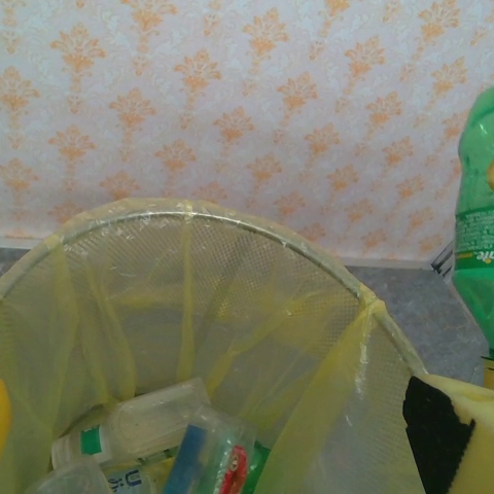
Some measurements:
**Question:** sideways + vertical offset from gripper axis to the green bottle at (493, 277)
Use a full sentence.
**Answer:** In the gripper's own frame, pointing the fingers straight at the green bottle at (493, 277) calls for a shift of 14.4 centimetres to the right and 2.8 centimetres down.

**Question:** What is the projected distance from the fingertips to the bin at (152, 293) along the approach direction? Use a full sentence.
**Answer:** Along the gripper's pointing direction, the bin at (152, 293) lies ahead of the fingertips by 21.9 centimetres.

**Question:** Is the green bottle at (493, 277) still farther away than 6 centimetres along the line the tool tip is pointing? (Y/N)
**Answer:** Y.

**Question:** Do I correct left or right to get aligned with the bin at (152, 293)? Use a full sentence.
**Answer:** With the gripper as reference, the bin at (152, 293) sits to the left.

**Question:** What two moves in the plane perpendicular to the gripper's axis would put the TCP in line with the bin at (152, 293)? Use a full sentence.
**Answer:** To line the gripper up with the bin at (152, 293) in its own frame, it should move 4.3 centimetres to the left and 11.0 centimetres down.

